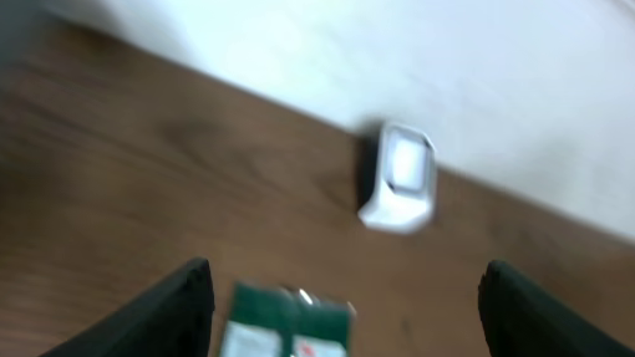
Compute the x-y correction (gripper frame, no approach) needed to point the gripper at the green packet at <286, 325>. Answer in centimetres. The gripper should go 6.5 cm left and 29.0 cm down.
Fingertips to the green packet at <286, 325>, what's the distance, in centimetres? I'd put it at 37.1 cm.
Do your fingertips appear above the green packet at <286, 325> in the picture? Yes.
